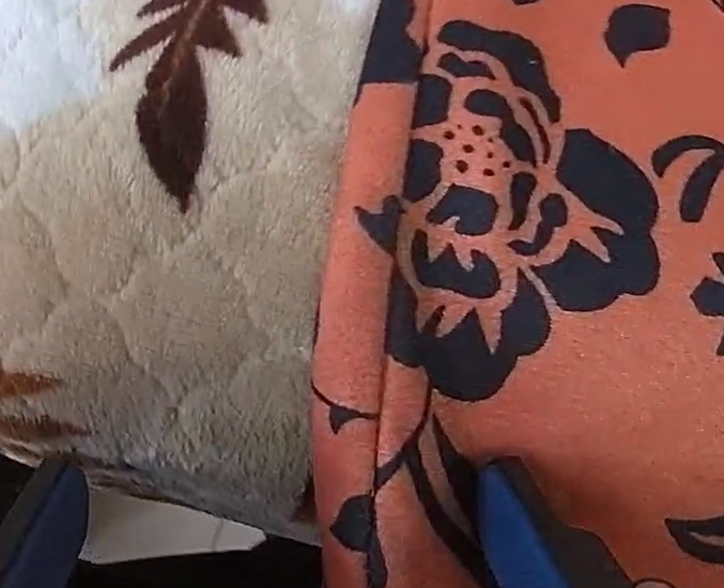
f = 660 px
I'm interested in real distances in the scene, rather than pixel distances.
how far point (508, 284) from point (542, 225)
About 1.3 cm.
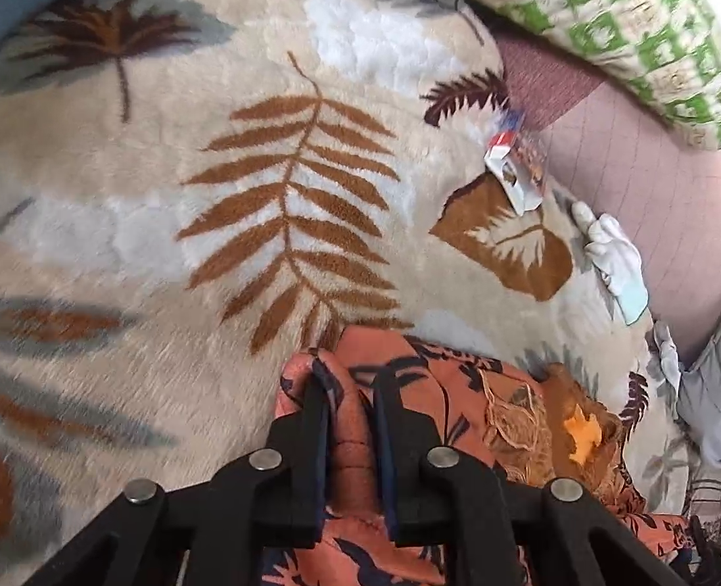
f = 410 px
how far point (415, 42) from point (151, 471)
About 30.1 cm.
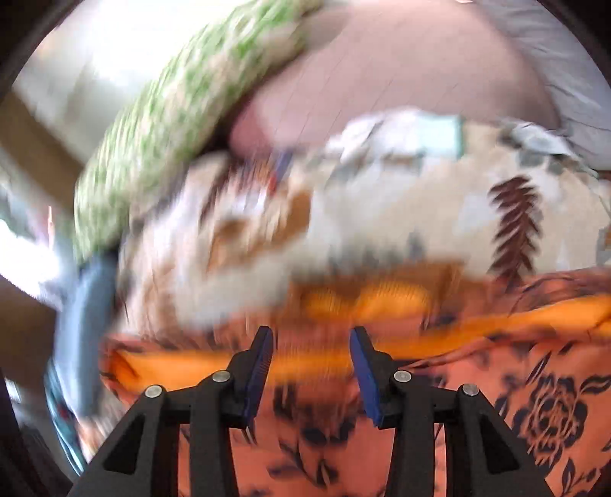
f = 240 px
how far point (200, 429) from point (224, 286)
About 20.3 cm.
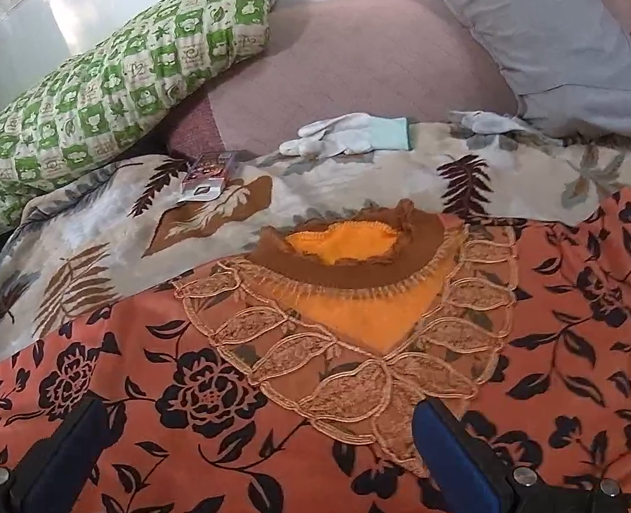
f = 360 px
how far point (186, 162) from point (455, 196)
About 36.3 cm.
